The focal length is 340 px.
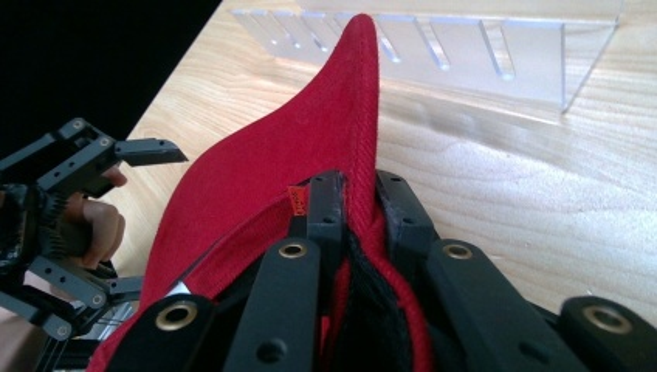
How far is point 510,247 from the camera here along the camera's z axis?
0.173m

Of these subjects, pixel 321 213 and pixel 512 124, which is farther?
pixel 512 124

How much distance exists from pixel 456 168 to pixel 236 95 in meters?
0.272

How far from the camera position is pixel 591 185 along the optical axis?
0.542 feet

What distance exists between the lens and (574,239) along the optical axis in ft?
0.525

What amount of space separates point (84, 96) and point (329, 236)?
759 mm

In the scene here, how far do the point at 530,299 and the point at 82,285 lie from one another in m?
0.248

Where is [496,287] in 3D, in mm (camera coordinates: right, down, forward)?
(31, 19, 62)

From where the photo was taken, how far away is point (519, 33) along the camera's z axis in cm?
15.0

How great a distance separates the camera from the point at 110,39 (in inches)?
25.15

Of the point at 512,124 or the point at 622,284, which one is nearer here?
the point at 622,284

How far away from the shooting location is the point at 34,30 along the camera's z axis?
57.0 cm

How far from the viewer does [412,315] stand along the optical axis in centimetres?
6.3

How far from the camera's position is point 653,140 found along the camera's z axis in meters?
0.159

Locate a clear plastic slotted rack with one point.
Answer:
(456, 44)

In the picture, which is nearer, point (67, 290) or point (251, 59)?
point (67, 290)

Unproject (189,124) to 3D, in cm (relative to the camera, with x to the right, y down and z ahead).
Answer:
(-17.1, -7.6, 41.7)

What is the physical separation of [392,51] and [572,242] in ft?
0.507
